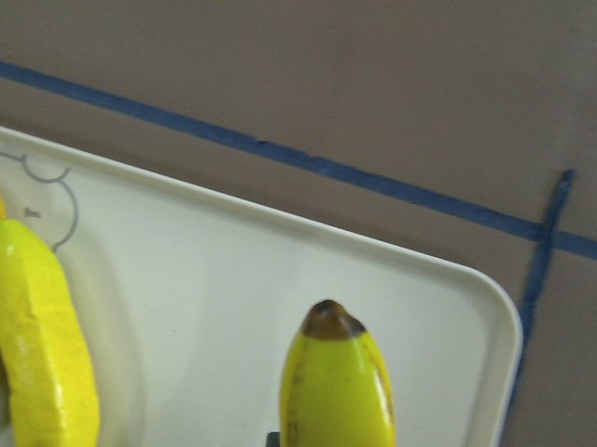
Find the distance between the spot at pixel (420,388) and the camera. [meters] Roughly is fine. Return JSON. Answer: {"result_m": 0.23}
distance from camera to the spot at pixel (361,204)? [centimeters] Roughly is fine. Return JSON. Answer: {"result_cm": 24}
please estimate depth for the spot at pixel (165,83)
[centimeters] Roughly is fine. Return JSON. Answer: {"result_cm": 26}
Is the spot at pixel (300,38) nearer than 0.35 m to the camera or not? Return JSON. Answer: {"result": true}
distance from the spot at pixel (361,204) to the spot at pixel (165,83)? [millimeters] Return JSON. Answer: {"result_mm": 137}
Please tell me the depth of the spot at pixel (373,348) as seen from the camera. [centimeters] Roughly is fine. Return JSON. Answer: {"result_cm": 13}
